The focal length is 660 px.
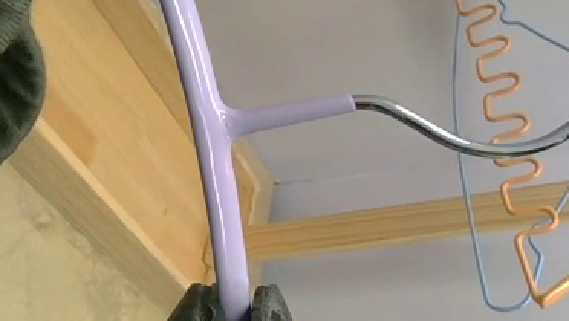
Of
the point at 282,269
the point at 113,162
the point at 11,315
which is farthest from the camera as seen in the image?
the point at 282,269

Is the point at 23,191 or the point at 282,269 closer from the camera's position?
the point at 23,191

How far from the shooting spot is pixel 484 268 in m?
0.957

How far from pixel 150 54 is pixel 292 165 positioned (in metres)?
0.435

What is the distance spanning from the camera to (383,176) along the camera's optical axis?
1.107 meters

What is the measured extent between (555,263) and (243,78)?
1.674 feet

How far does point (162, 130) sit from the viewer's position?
0.792 m

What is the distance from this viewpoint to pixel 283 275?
1.064 metres

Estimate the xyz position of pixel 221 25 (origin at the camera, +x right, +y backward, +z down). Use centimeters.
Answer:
(-8.1, -84.2, -17.1)

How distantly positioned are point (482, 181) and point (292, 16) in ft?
1.348

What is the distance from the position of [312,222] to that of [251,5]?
27.6 cm

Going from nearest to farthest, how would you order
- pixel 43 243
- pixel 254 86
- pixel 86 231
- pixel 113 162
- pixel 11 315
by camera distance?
1. pixel 11 315
2. pixel 43 243
3. pixel 86 231
4. pixel 113 162
5. pixel 254 86

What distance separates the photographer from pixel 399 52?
2.781 feet

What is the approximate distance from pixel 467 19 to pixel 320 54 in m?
0.191

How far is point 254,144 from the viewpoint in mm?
1064

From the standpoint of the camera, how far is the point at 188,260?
81.0 centimetres

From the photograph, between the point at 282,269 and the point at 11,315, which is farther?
the point at 282,269

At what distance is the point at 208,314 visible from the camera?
0.117 metres

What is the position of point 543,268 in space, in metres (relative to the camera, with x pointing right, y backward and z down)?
(0.366, -0.926, 0.153)

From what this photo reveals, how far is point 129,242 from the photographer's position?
0.640 m

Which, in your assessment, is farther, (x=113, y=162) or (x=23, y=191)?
(x=113, y=162)

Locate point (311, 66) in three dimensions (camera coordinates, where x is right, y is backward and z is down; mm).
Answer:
(35, -888, -125)

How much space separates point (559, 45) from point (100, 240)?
56.1 centimetres
